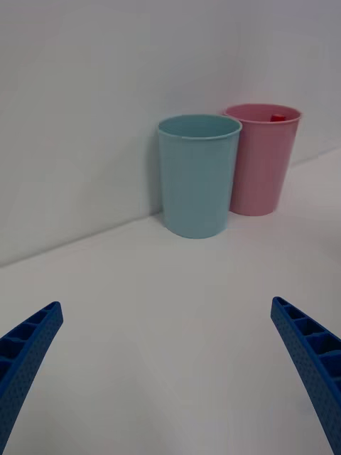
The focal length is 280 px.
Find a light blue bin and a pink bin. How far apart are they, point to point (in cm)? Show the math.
Light blue bin: pixel (197, 175), depth: about 51.6 cm
Pink bin: pixel (262, 158), depth: about 58.1 cm
Gap in the image plane: about 15.0 cm
Depth gap = 58.1 - 51.6 = 6.5 cm
Distance = sqrt(gap in the image plane^2 + depth gap^2) = sqrt(15.0^2 + 6.5^2) = 16.3 cm
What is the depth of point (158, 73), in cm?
53.0
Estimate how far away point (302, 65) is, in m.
0.713
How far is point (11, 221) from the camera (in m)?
0.521
